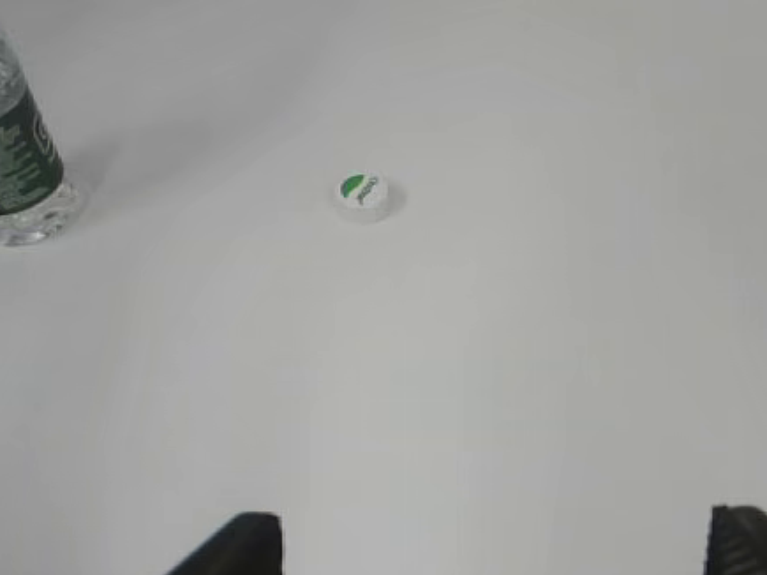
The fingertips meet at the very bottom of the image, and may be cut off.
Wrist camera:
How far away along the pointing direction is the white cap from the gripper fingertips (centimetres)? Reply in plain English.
Still 34.5 cm.

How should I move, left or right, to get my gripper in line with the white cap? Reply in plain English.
That's left.

